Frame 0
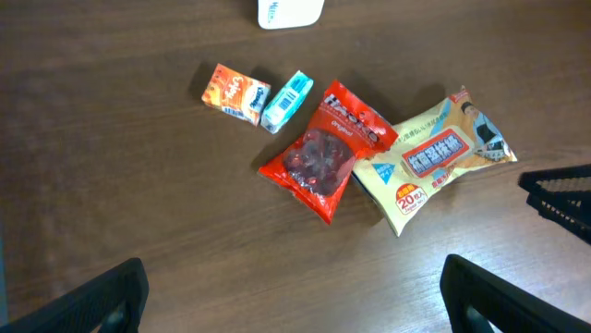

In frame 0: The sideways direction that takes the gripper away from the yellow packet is left.
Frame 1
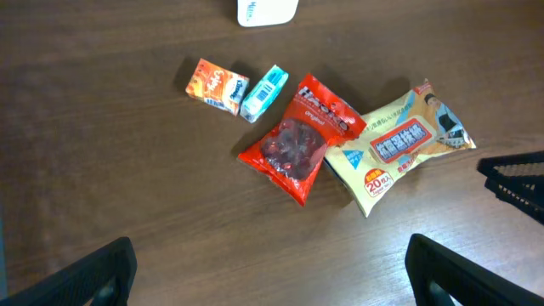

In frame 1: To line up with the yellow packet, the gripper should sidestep right.
